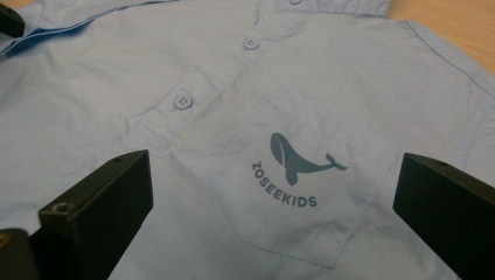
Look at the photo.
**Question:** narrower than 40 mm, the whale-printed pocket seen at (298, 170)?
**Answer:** no

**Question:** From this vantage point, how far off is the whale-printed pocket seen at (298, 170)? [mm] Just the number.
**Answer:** 152

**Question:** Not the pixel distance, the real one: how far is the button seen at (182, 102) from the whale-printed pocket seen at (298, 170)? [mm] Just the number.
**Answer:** 93

